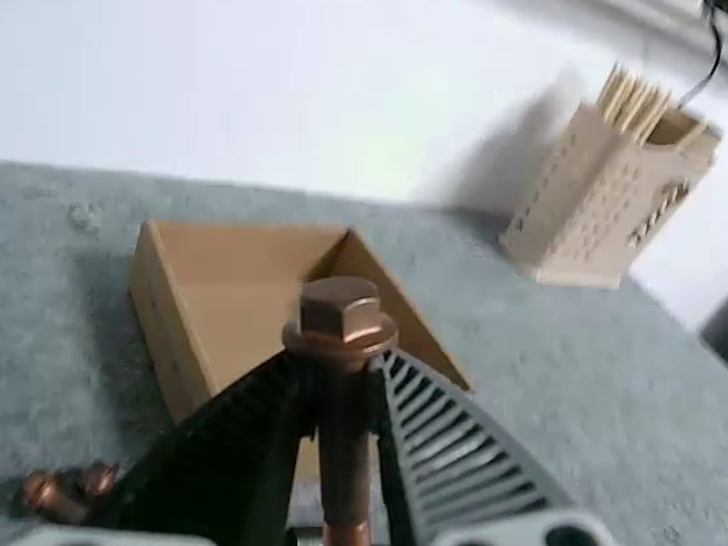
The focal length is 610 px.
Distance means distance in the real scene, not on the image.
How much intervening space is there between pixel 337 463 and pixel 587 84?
0.595m

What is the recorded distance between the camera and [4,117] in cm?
41.1

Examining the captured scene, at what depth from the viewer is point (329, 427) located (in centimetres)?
12.3

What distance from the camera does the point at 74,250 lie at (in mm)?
387

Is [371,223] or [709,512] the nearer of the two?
[709,512]

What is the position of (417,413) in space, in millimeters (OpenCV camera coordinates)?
(9, 23, 102)

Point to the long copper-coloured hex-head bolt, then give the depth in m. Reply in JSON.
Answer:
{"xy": [338, 326], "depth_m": 0.116}

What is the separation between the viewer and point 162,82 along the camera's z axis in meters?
0.440

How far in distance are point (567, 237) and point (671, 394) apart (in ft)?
0.537

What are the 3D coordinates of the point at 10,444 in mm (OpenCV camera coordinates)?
(-156, 76, 273)

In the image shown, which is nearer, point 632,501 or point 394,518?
point 394,518

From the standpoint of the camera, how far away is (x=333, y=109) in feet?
1.693

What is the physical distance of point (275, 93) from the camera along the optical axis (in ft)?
1.583

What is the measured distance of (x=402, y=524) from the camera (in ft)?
0.277

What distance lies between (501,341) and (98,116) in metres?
0.347

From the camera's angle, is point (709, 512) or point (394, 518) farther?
point (709, 512)

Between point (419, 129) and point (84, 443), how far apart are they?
0.398 meters

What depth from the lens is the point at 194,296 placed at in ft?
1.278
